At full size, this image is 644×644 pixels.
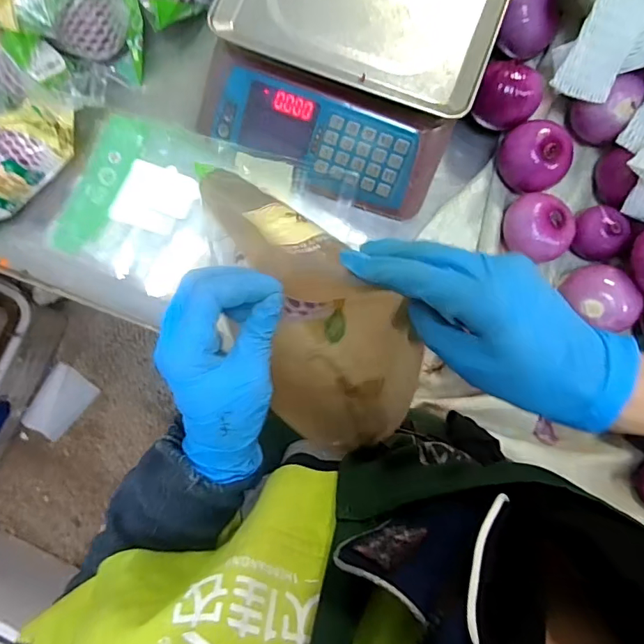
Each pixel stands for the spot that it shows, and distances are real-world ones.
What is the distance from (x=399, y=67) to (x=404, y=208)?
173 mm

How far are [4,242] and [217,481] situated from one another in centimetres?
53.0

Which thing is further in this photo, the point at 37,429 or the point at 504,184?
the point at 37,429

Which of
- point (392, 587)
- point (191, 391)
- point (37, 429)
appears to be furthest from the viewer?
point (37, 429)

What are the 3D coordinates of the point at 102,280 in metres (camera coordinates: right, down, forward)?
(-0.299, -0.059, 0.593)

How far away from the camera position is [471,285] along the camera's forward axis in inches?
9.49

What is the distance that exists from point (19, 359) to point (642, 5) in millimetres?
1551

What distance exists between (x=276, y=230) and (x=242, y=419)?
0.151 metres

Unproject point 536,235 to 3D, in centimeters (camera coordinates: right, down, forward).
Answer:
(26.8, -11.1, 57.3)

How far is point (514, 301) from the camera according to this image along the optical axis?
9.24 inches

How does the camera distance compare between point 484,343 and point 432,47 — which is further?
point 432,47

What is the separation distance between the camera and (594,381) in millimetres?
247

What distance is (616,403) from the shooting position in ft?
0.813

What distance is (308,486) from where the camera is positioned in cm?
28.3

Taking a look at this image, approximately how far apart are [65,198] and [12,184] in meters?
0.085

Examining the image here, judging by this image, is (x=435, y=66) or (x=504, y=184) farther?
(x=504, y=184)

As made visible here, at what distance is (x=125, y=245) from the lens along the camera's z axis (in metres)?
0.598

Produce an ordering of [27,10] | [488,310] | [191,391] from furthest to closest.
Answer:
[27,10], [191,391], [488,310]

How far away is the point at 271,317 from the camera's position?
0.284 m

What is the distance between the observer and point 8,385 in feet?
4.167

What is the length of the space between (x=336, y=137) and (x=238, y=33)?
0.173 meters

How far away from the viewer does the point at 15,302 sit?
3.745 feet

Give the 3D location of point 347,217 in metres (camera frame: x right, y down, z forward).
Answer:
(0.033, -0.144, 0.603)
